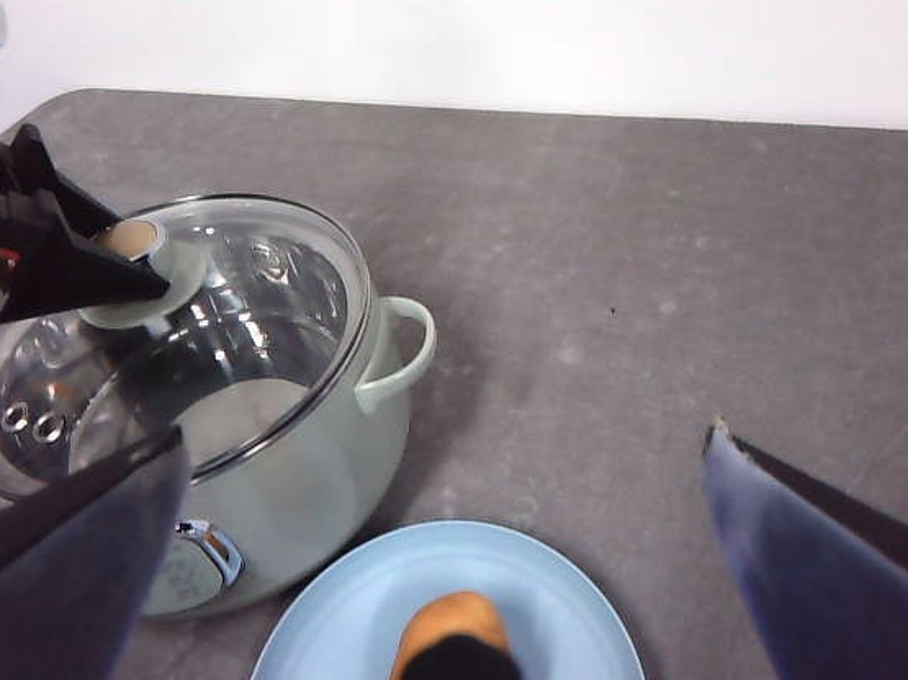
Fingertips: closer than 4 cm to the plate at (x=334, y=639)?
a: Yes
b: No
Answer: b: No
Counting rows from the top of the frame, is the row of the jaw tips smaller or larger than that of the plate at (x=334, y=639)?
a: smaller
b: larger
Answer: a: smaller
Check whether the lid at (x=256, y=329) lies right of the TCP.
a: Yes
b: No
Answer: b: No
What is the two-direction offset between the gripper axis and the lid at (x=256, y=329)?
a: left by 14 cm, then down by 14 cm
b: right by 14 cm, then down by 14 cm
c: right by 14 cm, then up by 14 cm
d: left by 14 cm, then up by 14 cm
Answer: a: left by 14 cm, then down by 14 cm
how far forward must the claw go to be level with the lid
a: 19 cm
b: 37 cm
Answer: b: 37 cm
